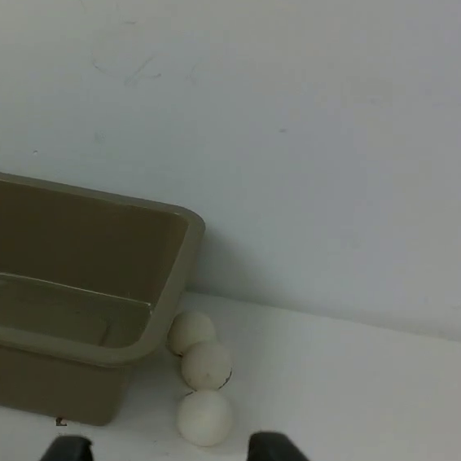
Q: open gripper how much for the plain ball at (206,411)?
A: ~3.9 centimeters.
